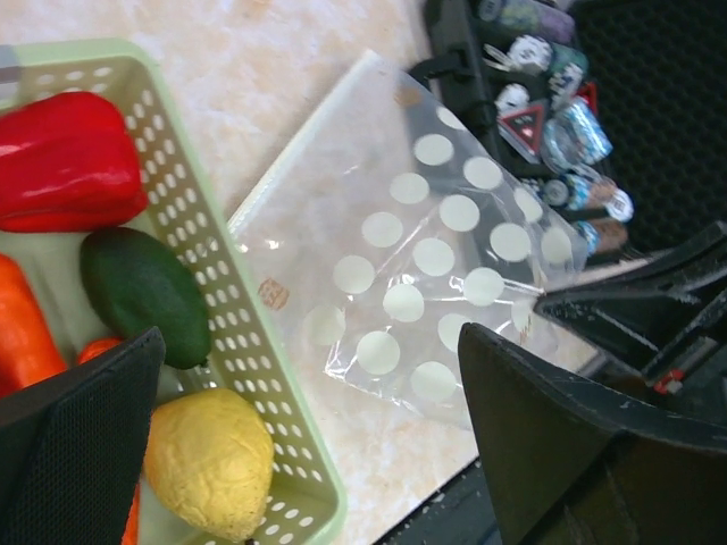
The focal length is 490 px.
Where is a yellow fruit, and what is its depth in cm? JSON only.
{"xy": [210, 442], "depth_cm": 25.6}
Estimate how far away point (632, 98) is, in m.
0.600
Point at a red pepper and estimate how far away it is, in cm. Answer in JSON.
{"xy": [46, 161], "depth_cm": 24.3}
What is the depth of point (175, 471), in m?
0.251
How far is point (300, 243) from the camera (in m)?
0.396
